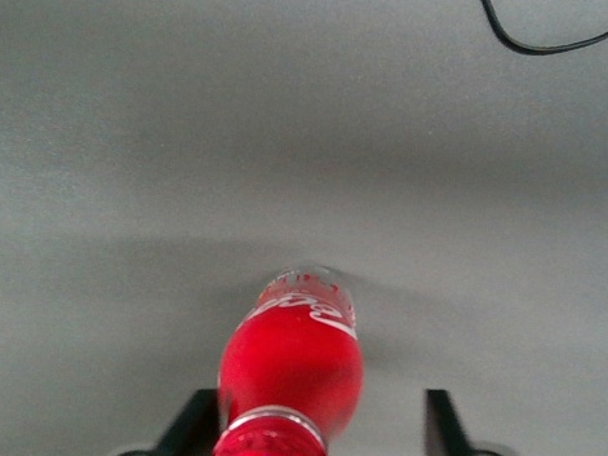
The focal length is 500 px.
1. Let me know whether point (x=424, y=278) is farther from the camera than 43 cm. Yes or no?
No.
2. Could you work out the distance between point (x=473, y=94) and point (x=60, y=191)?
23.7 cm.
3. Tell me if point (x=254, y=398) is nearer to the camera than 6 cm. Yes or no?
No.
4. Give the depth of point (x=473, y=94) relative to the camera.
27.5 cm.
5. At what distance from the camera does point (x=581, y=399) appear?
28.3 cm.
6. How far into the scene is point (x=60, y=191), counting from the camera?
28.6 cm.
7. Point (x=218, y=164) — depth?
28.3 cm.
